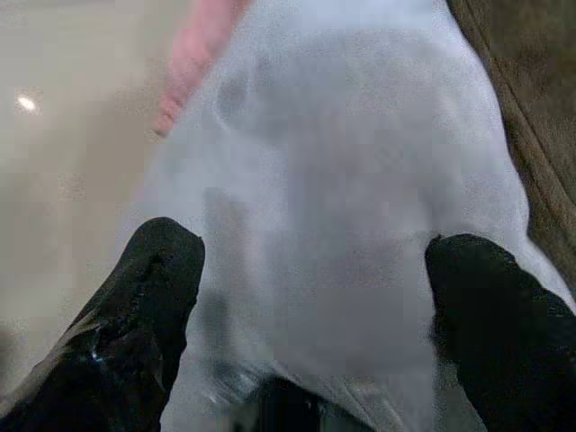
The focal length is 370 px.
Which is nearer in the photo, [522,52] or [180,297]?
[180,297]

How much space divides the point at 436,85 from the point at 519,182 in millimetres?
38

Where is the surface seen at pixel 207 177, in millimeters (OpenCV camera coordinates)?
(-34, -15, 150)

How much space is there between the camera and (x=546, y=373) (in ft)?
0.200

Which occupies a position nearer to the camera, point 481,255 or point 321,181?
point 481,255

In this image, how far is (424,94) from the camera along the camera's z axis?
0.368ft

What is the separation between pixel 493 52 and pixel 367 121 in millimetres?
56

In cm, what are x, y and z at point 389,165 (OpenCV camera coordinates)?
(2.9, -1.5, 10.9)

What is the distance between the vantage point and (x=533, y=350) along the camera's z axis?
0.212 ft

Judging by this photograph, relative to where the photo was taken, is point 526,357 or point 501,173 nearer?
point 526,357

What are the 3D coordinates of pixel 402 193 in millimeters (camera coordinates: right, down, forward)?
(32, -6, 105)

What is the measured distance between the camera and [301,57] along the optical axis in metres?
0.125

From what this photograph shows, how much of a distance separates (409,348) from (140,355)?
0.242 feet

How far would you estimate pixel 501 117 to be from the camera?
11.9 centimetres

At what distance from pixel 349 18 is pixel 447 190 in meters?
0.065

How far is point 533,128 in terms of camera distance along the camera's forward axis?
117mm

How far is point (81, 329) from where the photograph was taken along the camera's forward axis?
2.38 inches

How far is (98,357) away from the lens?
0.057 meters

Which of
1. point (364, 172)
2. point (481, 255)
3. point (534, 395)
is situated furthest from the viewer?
point (364, 172)

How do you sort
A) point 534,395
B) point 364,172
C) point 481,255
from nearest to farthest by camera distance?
point 534,395
point 481,255
point 364,172

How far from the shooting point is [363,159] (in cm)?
11.0

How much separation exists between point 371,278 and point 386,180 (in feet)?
0.096
